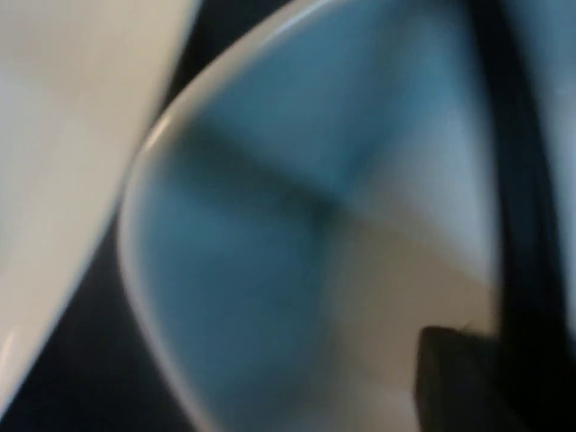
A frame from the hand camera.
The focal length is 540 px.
Input: Say whether the surface at (134, 102) is located less than 30 cm from the camera that shot this.
a. No
b. Yes
Output: b
Input: Is it more than 8 cm from the camera to the surface at (545, 56)?
a. No
b. Yes
Output: b
Input: Distance from the surface at (134, 69) to the surface at (315, 231)?
a. 10.8 cm
b. 5.0 cm
Output: b
Input: Camera-to-surface at (340, 271) range?
a. 23.8 cm
b. 12.0 cm
Output: b
Input: What's the depth to the surface at (315, 231)?
a. 83.0 cm
b. 22.8 cm
c. 11.9 cm
d. 43.5 cm
Output: c
